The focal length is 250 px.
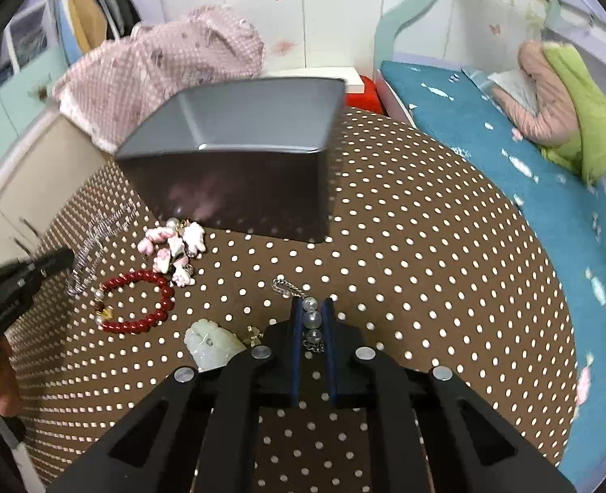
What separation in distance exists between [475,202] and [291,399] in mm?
188

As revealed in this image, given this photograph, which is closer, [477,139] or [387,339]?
[387,339]

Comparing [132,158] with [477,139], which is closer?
[132,158]

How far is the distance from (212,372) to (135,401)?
0.312 ft

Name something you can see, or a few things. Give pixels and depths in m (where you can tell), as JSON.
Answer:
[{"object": "teal bed", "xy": [532, 173]}, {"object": "pearl bead chain", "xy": [311, 319]}, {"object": "red bead bracelet", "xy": [138, 300]}, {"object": "open grey box", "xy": [239, 158], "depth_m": 0.108}, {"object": "pale jade pendant", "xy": [210, 341], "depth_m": 0.120}]

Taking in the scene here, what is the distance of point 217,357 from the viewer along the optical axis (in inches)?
4.50

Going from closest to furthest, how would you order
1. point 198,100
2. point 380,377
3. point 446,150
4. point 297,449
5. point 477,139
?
point 380,377 < point 297,449 < point 198,100 < point 446,150 < point 477,139

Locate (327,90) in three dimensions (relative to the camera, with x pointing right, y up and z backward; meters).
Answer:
(0.015, 0.098, -0.135)

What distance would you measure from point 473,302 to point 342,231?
9.6 cm

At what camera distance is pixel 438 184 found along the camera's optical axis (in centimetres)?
17.3

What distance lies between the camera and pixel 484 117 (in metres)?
0.73

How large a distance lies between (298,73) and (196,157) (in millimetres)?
1284

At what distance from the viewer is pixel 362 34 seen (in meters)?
0.92

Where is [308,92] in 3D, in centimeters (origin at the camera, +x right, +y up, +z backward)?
(0.2, 9.5, -13.4)

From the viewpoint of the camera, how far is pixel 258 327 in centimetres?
13.0

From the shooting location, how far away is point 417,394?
6.0 centimetres

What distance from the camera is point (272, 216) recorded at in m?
0.14

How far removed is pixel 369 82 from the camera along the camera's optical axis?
1.08m
